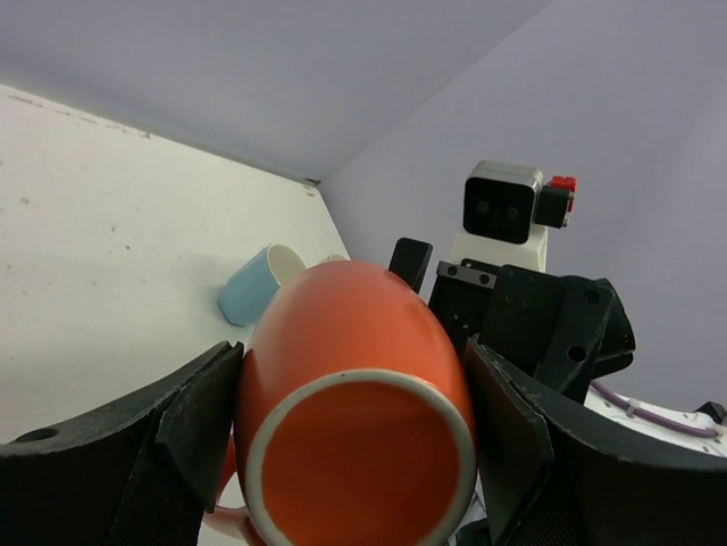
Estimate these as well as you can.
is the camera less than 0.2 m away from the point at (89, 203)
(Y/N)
N
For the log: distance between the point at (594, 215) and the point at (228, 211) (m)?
0.651 m
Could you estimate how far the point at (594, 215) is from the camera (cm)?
81.4 cm
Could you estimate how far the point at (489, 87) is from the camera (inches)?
35.8 in
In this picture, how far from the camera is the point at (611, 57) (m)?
0.800 m
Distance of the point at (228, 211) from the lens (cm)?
71.2 cm
